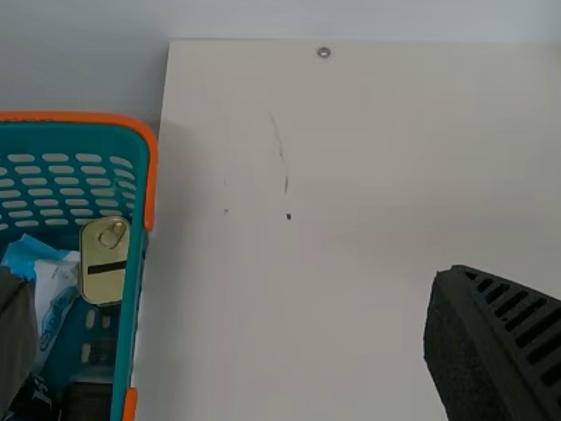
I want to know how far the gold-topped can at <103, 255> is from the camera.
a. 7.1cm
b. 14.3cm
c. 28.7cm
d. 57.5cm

d. 57.5cm

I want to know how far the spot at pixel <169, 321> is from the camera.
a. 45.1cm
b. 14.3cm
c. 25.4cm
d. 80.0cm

a. 45.1cm

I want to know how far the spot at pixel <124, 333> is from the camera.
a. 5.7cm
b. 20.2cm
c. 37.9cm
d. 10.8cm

c. 37.9cm

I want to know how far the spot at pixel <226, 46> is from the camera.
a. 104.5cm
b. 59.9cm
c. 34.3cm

b. 59.9cm

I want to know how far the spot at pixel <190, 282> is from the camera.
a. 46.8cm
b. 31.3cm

a. 46.8cm

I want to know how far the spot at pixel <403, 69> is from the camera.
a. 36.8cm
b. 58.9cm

b. 58.9cm

